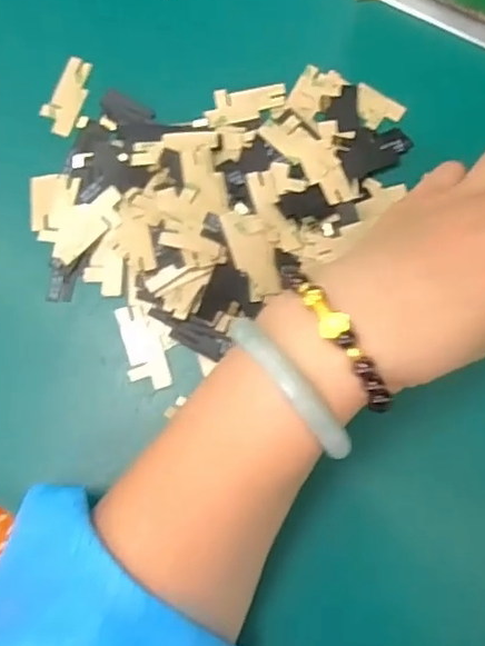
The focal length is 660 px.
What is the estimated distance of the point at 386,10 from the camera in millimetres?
326

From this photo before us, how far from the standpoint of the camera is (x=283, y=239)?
0.30 meters

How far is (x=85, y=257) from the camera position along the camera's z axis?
0.31m

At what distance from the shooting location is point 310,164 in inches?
12.13

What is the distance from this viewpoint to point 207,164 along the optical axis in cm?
30.7

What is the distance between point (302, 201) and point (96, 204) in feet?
0.32

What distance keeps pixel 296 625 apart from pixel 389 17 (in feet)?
0.95

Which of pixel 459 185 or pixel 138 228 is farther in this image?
pixel 138 228

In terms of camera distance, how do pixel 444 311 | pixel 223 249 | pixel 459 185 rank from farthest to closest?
pixel 223 249 > pixel 459 185 > pixel 444 311

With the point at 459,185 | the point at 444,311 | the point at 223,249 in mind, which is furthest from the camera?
the point at 223,249

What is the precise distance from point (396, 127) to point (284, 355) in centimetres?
16.0

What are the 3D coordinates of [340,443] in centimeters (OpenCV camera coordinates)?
(3.3, 4.0, 21.6)

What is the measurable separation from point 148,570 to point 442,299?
13.5cm

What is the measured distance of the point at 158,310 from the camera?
30.3 cm

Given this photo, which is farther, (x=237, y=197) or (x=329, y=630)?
(x=237, y=197)

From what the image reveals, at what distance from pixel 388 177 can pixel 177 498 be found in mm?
178

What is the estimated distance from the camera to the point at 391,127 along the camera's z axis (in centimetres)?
31.4

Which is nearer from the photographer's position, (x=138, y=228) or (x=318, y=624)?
(x=318, y=624)

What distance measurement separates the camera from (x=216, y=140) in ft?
1.02

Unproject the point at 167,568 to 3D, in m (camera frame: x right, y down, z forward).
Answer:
(-0.025, 0.084, 0.225)

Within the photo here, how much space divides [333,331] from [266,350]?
2.3 centimetres

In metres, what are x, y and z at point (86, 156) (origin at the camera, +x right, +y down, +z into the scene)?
(-0.076, -0.082, 0.322)

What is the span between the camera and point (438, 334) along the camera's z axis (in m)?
0.21
